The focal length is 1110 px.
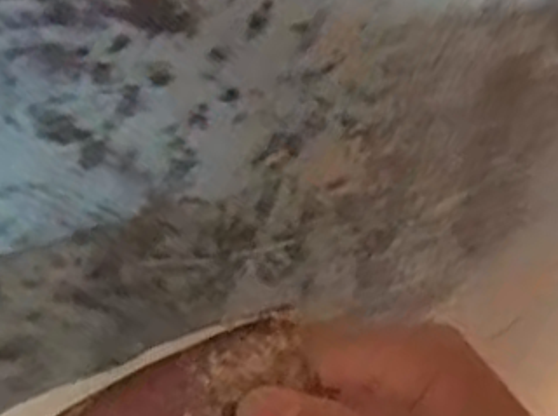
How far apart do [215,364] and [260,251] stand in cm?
11.8

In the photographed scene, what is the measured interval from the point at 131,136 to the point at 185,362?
0.08 m

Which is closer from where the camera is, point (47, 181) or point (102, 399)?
point (102, 399)

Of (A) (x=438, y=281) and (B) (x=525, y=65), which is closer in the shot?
(B) (x=525, y=65)

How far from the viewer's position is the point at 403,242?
18.64 inches

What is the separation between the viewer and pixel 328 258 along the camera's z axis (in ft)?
1.51

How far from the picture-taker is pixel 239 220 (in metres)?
0.42

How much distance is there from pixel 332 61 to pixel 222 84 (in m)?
0.04

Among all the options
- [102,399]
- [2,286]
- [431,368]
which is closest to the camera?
[102,399]

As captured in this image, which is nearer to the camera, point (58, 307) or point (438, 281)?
point (58, 307)

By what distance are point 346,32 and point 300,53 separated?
1.9 cm

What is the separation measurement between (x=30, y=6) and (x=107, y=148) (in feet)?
0.21

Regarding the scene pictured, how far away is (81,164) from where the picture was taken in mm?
357

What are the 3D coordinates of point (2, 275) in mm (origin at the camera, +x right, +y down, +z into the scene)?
(-92, 23, 372)

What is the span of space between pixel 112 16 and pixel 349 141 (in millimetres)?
123

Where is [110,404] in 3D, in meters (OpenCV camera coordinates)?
(-0.046, 0.054, 0.304)

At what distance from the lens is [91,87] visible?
339 millimetres

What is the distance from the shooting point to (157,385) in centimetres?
31.2

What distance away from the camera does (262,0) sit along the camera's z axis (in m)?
0.35

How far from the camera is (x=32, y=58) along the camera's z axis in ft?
1.06

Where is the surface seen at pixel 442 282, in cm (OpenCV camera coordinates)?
(7.4, 3.4, 50.2)

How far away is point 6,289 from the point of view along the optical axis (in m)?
0.38

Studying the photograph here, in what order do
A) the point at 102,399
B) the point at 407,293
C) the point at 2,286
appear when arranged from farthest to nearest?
the point at 407,293, the point at 2,286, the point at 102,399
